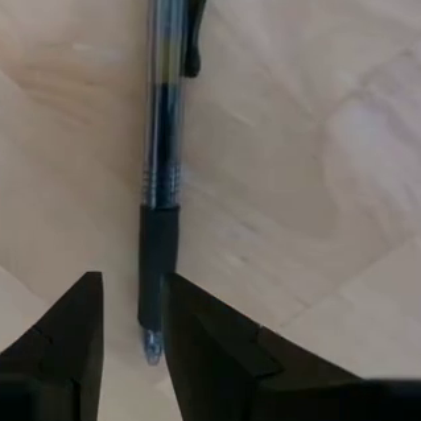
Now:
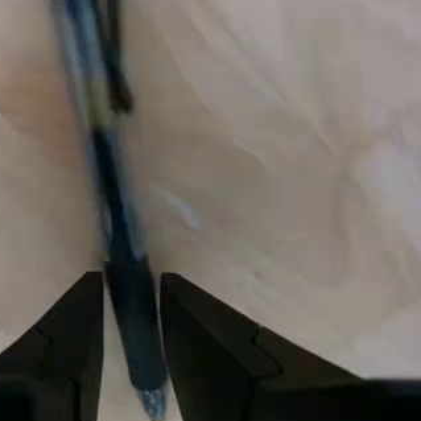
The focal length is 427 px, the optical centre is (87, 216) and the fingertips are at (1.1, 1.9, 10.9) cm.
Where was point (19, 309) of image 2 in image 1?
[44, 262]
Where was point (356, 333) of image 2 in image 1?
[341, 280]
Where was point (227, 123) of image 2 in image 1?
[216, 90]
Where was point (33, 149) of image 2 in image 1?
[48, 117]
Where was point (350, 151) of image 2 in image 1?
[326, 112]
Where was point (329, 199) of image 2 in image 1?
[310, 157]
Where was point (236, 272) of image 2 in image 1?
[232, 224]
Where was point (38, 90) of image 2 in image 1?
[52, 66]
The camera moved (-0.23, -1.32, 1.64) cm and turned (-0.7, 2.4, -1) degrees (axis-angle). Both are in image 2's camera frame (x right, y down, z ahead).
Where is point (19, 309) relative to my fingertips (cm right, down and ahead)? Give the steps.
Match in image 1: (44, 262)
Lens distortion: small
Corrected for the turn = (44, 262) rotated by (0.7, -2.4, 1) degrees = (25, 256)
Parallax in y = 256 − 309 = -53 px
Pixels from centre = 256 − 216 = 40 px
Depth = (focal length × move down − pixels from centre × move ahead) / parallax = (427 × (-1.32) − 40 × 1.64) / (-53) = (-563.64 − 65.6) / (-53) = -629.24 / (-53) = 11.9 cm
Right of the camera = (x − centre x) × depth / focal length = (19 − 87) × 11.9 / 427 = -1.9 cm
Down from the camera = (y − centre y) × depth / focal length = (309 − 216) × 11.9 / 427 = 2.6 cm
From the fingertips = (right, down, depth) − fingertips = (-1.9, 2.6, 11.9) − (1.1, 1.9, 10.9) = (-3.0, 0.7, 1.0) cm
Between the fingers? maybe
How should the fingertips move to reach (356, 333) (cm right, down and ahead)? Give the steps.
Match in image 1: (341, 280)
Lens distortion: small
Corrected for the turn = (341, 280) rotated by (0.7, -2.4, 1) degrees = (316, 277)
Parallax in y = 277 − 333 = -56 px
Pixels from centre = 277 − 216 = 61 px
Depth = (focal length × move down − pixels from centre × move ahead) / parallax = (427 × (-1.32) − 61 × 1.64) / (-56) = (-563.64 − 100.04) / (-56) = -663.68 / (-56) = 11.9 cm
Right of the camera = (x − centre x) × depth / focal length = (356 − 87) × 11.9 / 427 = 7.5 cm
Down from the camera = (y − centre y) × depth / focal length = (333 − 216) × 11.9 / 427 = 3.3 cm
From the fingertips = (right, down, depth) − fingertips = (7.5, 3.3, 11.9) − (1.1, 1.9, 10.9) = (6.4, 1.4, 1.0) cm
Between the fingers? no
